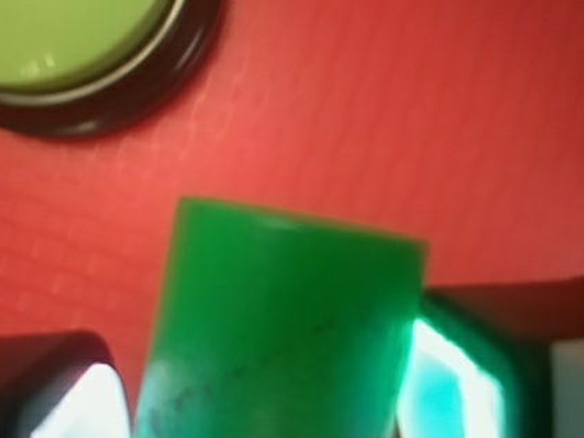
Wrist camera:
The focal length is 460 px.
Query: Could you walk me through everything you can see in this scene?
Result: A bright green object with straight edges sits at the bottom centre, against a red, lightly textured surface. At the top left is part of a rounded lime-green item with a dark, glossy rim. Dark shapes with pale, shiny patches show at the lower left and lower right, and the view is rather blurry.
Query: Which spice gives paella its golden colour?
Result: Saffron
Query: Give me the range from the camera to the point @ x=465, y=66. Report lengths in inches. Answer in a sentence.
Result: Looking through the camera, the point @ x=465, y=66 is about 5.3 inches away.
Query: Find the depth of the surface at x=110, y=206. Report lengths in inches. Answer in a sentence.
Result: The range from the camera to the surface at x=110, y=206 is 5.0 inches.
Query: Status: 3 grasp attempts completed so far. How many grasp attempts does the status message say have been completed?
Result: The status message says 3 grasp attempts have been completed.
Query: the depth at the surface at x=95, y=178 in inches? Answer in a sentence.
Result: The range from the camera to the surface at x=95, y=178 is 5.0 inches.
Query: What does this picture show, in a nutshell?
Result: It's a blurry close-up of a few colourful objects on a red surface, seen from a camera on a gripper.
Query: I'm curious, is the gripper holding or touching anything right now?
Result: It seems to have a green, straight-edged object between its jaws, though the blur makes it hard to tell whether it's gripped.
